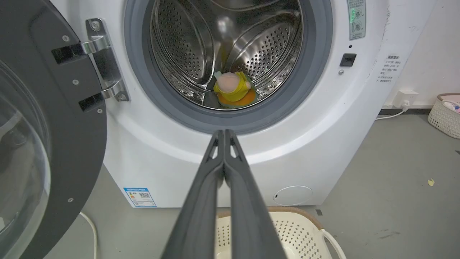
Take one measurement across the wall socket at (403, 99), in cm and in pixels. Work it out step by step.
Physical size ≈ 10.3 cm
Edge pixels: (400, 107), (409, 89)
Size in the image = sqrt((409 - 400)^2 + (107 - 89)^2) = 20 px
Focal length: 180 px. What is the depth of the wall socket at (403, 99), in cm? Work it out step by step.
Distance = focal length * physical size / size in the image = 180 * 10.3 / 20 = 92.7 cm
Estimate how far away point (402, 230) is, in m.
0.51
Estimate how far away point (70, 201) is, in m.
0.28
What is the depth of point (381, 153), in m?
0.76
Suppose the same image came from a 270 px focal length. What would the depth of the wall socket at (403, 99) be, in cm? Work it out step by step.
Distance = focal length * physical size / size in the image = 270 * 10.3 / 20 = 139.1 cm
